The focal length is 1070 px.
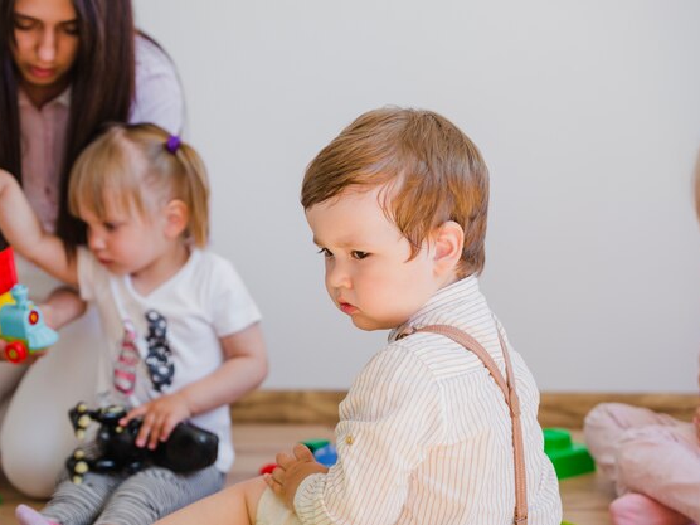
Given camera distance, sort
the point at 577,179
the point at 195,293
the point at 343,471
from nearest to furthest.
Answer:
1. the point at 343,471
2. the point at 195,293
3. the point at 577,179

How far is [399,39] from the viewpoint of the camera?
1.84 metres

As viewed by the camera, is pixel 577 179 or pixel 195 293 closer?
pixel 195 293

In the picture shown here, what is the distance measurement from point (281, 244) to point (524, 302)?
0.45 meters

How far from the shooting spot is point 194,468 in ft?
4.79

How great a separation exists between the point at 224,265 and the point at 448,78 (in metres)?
0.54

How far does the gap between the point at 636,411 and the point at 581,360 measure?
317mm

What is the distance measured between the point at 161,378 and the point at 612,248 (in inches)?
33.0

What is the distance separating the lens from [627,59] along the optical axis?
5.98 feet

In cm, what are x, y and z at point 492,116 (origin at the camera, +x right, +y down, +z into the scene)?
(25, -25, 185)

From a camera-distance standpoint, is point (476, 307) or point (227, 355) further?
point (227, 355)

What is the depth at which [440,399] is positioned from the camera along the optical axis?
0.97 meters

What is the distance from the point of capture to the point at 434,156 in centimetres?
103

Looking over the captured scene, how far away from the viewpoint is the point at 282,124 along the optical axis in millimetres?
1902

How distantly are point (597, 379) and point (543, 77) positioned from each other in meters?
0.55

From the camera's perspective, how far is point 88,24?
5.00 feet

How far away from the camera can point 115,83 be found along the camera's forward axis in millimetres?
1599

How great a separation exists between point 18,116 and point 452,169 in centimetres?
86

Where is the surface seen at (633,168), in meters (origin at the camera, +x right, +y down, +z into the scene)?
(0.49, -0.16, 1.86)

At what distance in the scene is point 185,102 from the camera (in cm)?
188

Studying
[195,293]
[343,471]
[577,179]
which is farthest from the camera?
[577,179]

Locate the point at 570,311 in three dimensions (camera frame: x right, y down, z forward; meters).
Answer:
(0.40, 0.09, 1.92)

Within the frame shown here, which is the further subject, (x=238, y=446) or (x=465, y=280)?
(x=238, y=446)
